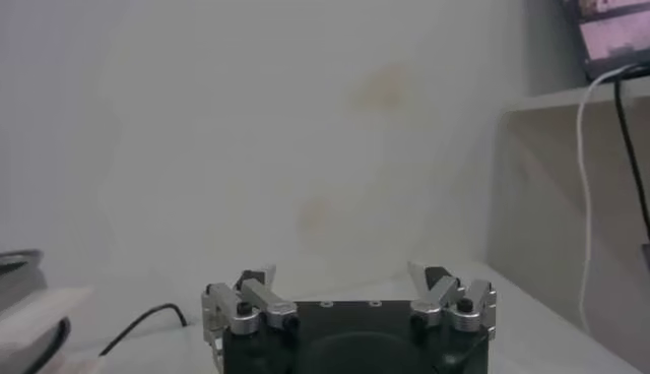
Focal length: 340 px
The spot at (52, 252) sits 52.9 centimetres from the camera.
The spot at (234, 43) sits 49.8 centimetres from the camera.
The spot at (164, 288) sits 55.8 centimetres from the camera.
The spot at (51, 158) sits 50.3 centimetres from the camera.
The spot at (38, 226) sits 52.0 centimetres from the camera.
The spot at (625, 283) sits 62.3 centimetres from the camera.
